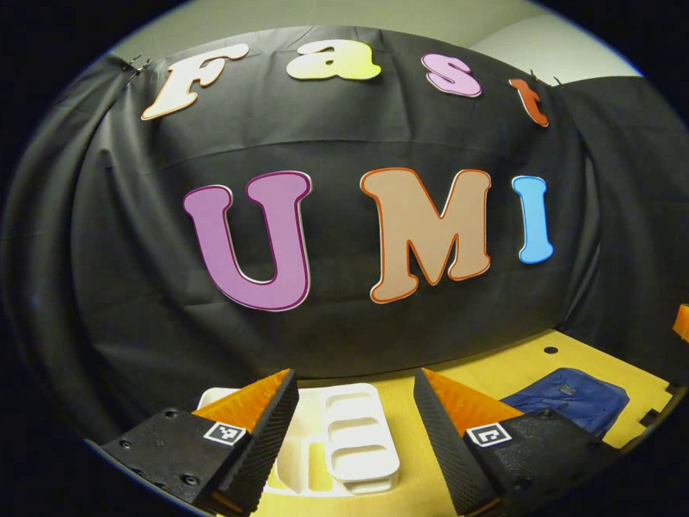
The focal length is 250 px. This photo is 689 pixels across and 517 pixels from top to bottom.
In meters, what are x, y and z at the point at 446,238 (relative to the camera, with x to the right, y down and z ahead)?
(0.213, -0.049, 0.481)

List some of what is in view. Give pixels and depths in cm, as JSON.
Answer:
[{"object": "yellow wooden worktop", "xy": [406, 402], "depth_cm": 52.7}, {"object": "white plastic slotted bookshelf", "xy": [348, 437], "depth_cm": 27.9}]

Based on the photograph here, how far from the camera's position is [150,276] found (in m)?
0.448

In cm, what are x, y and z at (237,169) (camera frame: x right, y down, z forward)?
(-21.3, -19.8, 42.6)

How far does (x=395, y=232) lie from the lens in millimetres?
467

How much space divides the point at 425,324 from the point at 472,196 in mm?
357

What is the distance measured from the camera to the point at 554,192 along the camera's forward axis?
0.500 m

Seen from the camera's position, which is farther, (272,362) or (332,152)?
(272,362)

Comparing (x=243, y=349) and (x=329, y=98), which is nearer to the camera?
(x=329, y=98)

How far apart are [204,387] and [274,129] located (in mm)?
778

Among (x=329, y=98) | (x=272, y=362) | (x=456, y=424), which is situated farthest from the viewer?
(x=272, y=362)

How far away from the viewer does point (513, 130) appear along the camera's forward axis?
44.7cm

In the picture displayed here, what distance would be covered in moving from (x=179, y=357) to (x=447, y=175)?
82.6cm

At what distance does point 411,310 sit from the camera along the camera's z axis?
533mm

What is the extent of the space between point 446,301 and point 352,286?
234 mm

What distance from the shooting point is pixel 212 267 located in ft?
1.550

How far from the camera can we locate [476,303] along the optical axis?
0.555 meters

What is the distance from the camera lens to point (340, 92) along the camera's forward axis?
1.344 feet
